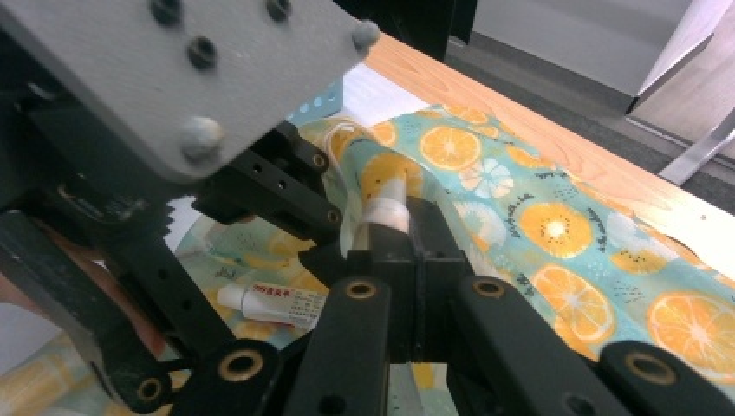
How far off is the point at (x=186, y=255) from whoever took this picture?
1: 241 millimetres 2: 450 millimetres
Answer:
1
Which is farther from the spot the photo was taken from, the point at (x=299, y=305) or the point at (x=160, y=273)?
1: the point at (x=299, y=305) 2: the point at (x=160, y=273)
Answer:
1
Which sits in front relative to the camera, the point at (x=619, y=146) or the point at (x=555, y=146)?
1: the point at (x=555, y=146) 2: the point at (x=619, y=146)
Answer:
1
Camera distance of the point at (x=734, y=238)?
1: 289 millimetres 2: 196 millimetres
Answer:
1
